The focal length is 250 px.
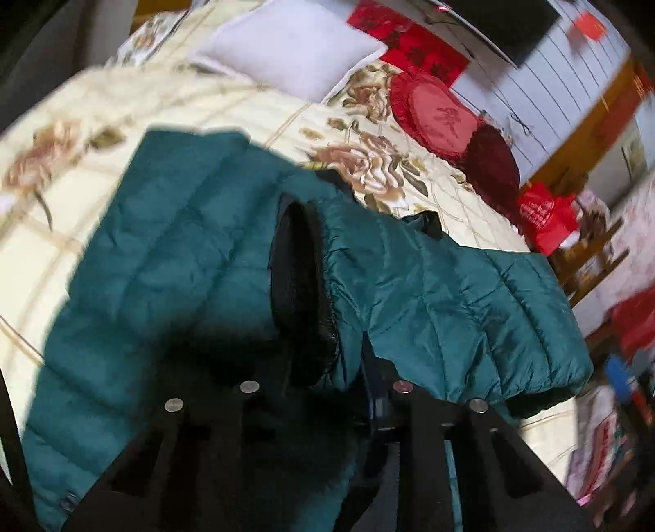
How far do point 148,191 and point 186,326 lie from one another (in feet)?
0.310

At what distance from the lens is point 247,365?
115 mm

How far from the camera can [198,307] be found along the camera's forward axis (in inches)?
4.63

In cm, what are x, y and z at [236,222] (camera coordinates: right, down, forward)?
(-5.7, -3.3, 14.8)

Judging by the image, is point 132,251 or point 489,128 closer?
point 132,251

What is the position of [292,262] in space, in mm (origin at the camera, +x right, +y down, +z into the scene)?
(-16, -5, 114)

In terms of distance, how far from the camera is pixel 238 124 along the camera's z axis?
1.005 ft

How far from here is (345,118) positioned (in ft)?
1.493

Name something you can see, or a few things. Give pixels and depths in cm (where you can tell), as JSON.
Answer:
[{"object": "cream floral bedspread", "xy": [102, 107]}, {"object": "sleeve", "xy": [430, 278], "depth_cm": 16.7}, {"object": "red bag", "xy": [545, 217]}, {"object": "teal quilted puffer jacket", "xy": [164, 254], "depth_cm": 12.1}]

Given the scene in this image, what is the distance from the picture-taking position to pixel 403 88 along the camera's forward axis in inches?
27.32

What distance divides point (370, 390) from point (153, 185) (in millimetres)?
172

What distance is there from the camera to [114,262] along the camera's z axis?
4.26 inches

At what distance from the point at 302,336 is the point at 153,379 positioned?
0.083 meters

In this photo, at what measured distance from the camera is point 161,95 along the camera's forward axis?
0.841 ft

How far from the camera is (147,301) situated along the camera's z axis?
4.24 inches

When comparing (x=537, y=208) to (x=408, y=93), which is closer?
(x=408, y=93)

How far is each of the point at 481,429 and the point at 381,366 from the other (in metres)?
0.047

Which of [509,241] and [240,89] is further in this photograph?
[509,241]
